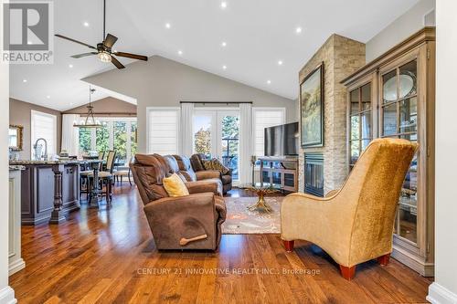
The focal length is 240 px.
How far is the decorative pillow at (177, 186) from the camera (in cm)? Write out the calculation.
Endpoints: (170, 173), (181, 196)
Real span ~ 27.4 cm
Span in the image = sqrt((181 - 170)**2 + (196 - 173)**2) = 25 px
Depth = focal length * real span / span in the image = 240 * 27.4 / 25 = 263.0 cm
